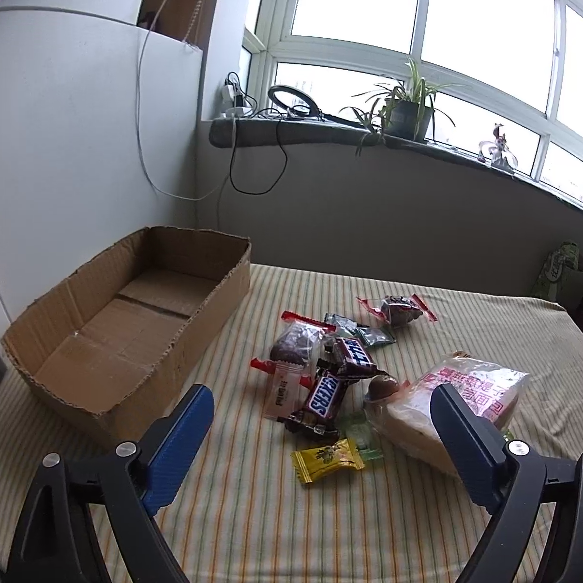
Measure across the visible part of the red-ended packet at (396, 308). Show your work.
Actual span ≈ 3.5 cm
Opposite edges: (396, 296), (398, 327)
Apparent span = √((398 − 396)² + (327 − 296)²) = 31 px
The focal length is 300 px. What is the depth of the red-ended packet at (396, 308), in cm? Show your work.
Depth = focal length × actual span / apparent span = 300 × 3.5 / 31 = 33.9 cm
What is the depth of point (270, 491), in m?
0.170
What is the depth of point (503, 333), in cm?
35.9
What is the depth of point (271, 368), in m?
0.244
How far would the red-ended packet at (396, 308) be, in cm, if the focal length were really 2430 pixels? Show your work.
Depth = focal length × actual span / apparent span = 2430 × 3.5 / 31 = 274.4 cm
